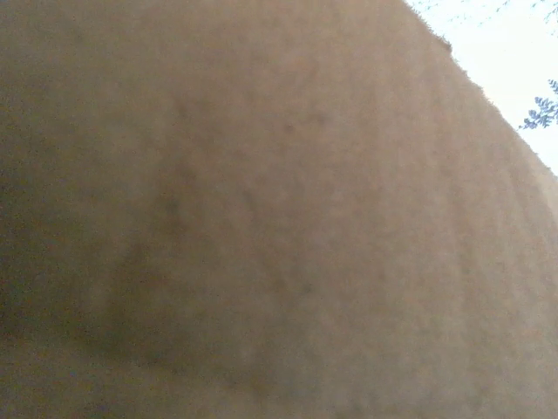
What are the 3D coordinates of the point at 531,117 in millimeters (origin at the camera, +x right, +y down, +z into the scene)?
(158, -58, 212)

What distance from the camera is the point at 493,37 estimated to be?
23.5 cm

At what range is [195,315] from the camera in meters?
0.014

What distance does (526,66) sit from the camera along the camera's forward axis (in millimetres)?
219

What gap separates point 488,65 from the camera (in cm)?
23.4

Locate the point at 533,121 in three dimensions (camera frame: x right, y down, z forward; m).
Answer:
(0.158, -0.055, 0.211)

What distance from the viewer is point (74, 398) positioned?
0.046 ft

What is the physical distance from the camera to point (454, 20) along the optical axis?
25.6 centimetres

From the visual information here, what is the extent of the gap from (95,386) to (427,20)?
0.328m

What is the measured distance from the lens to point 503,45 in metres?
0.230

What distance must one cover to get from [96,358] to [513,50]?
29.0 cm

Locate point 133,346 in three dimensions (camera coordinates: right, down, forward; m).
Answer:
(-0.006, 0.006, 0.014)

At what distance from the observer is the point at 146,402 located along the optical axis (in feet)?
0.047

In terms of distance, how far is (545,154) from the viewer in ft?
0.669
